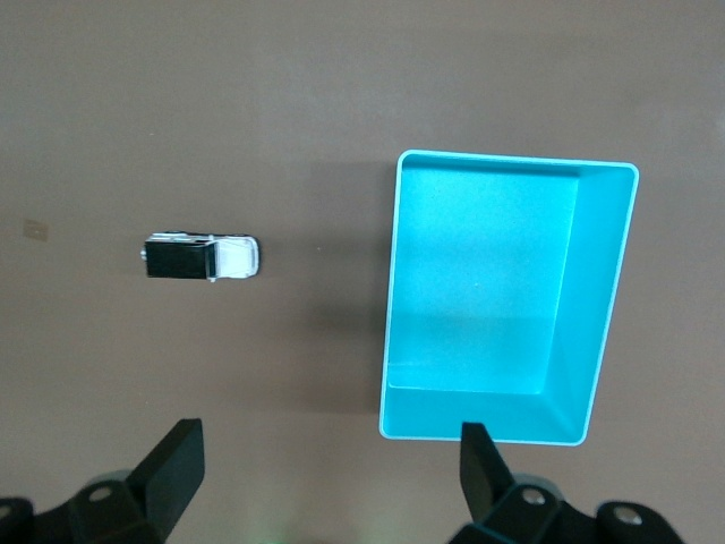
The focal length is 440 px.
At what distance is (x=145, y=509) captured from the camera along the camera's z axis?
113mm

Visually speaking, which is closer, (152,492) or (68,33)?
(152,492)

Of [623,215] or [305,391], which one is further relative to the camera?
[305,391]

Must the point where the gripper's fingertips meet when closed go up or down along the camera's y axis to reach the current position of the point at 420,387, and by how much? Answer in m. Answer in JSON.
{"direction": "down", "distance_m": 0.094}

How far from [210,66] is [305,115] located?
0.120 m

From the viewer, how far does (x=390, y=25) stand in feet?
1.598

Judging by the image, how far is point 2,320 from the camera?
1.861 feet

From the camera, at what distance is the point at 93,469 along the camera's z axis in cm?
62.2

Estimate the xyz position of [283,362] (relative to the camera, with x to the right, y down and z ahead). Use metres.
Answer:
(-0.109, 0.118, 0.584)

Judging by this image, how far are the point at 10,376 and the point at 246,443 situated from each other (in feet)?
1.077

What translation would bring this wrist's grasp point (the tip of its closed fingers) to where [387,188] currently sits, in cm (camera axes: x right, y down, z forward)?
(3.8, -16.3, 36.7)

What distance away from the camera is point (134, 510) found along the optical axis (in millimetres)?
104

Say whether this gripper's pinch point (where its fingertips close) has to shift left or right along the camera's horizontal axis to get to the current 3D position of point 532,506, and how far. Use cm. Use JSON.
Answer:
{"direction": "right", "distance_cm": 5.0}

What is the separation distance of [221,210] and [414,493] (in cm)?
47.9

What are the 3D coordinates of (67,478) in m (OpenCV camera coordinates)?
(-0.429, 0.295, 0.625)

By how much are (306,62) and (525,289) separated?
0.382 meters

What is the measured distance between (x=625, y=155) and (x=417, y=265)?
0.282 m

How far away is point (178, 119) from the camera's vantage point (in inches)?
20.06

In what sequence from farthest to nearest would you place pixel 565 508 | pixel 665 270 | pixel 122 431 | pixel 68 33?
1. pixel 122 431
2. pixel 665 270
3. pixel 68 33
4. pixel 565 508

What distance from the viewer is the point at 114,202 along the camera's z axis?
0.532m

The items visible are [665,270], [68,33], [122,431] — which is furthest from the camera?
[122,431]

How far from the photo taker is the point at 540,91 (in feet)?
1.656

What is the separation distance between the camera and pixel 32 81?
0.499 metres

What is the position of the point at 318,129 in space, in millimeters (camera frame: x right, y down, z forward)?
(-54, -169, 514)

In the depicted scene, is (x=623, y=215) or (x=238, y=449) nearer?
(x=623, y=215)

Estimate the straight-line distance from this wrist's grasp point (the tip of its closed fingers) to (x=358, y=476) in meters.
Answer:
0.519

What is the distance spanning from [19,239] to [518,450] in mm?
716
